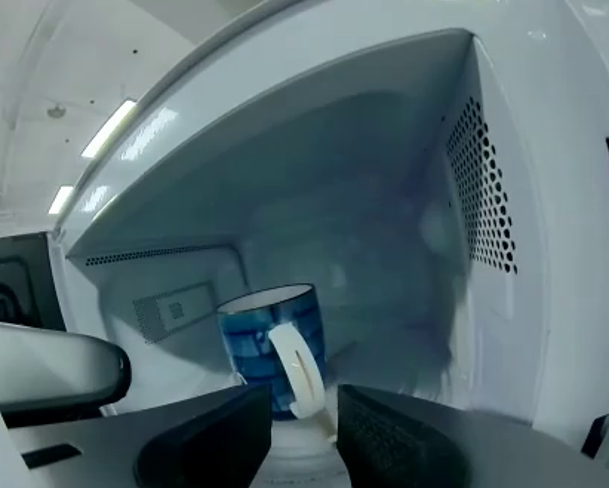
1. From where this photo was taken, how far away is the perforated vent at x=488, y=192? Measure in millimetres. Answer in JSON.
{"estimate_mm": 61}
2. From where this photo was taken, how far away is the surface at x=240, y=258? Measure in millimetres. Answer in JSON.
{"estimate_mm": 371}
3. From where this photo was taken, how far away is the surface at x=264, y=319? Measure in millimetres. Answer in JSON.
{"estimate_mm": 126}
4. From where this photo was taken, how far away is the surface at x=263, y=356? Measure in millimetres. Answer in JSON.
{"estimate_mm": 124}
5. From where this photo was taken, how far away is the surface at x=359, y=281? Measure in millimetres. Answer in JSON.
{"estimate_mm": 313}
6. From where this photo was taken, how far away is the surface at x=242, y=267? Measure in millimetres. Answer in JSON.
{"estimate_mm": 370}
